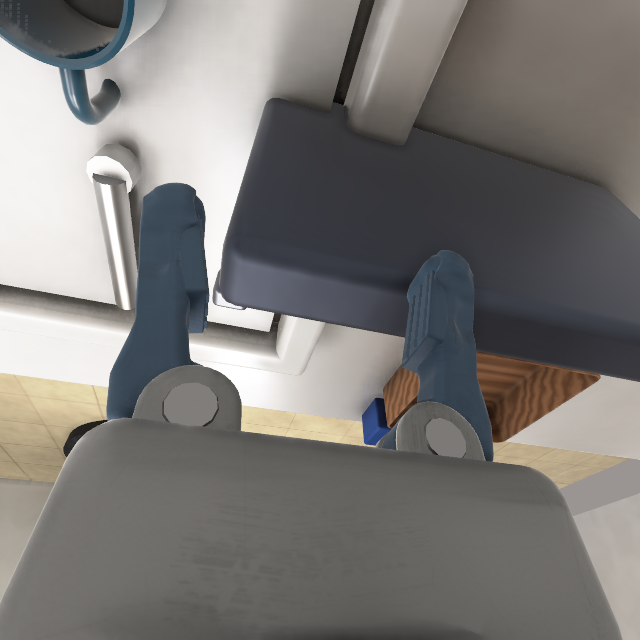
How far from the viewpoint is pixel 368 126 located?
0.216 meters

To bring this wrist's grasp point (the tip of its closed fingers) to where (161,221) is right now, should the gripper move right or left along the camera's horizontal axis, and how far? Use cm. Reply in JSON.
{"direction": "left", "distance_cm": 4.0}

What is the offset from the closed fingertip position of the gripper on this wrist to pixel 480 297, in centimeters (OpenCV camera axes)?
(6.5, 1.5, 2.4)

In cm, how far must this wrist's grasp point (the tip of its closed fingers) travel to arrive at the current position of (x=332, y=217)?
3.4

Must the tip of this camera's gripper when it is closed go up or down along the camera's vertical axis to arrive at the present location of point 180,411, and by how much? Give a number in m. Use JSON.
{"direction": "down", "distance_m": 0.040}

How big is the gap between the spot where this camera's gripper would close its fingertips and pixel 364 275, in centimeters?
2.4

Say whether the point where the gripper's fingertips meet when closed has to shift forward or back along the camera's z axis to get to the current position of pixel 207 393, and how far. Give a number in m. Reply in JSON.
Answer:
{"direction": "back", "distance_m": 0.055}

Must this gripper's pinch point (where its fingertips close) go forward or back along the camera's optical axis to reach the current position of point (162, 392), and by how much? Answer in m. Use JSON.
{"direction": "back", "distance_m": 0.056}

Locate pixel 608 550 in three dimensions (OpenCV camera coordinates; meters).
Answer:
(2.906, 2.322, 3.685)

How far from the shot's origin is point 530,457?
112.95 inches

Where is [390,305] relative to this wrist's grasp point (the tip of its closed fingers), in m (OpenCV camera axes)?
(0.029, 0.019, 0.023)

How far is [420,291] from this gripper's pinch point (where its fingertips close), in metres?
0.037

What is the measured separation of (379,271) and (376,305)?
0.015m

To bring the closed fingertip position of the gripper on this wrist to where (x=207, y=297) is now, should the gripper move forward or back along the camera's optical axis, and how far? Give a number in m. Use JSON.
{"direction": "back", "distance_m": 0.034}

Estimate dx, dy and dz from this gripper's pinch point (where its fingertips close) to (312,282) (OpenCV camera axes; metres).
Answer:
(-0.002, 0.010, 0.014)

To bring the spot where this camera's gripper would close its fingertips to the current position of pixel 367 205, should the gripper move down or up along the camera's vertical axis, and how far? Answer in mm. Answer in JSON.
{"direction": "up", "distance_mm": 27}

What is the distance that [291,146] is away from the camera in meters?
0.183

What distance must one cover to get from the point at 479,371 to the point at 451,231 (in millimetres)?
370

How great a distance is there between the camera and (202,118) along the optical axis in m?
0.232

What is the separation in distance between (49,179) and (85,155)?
0.038 m
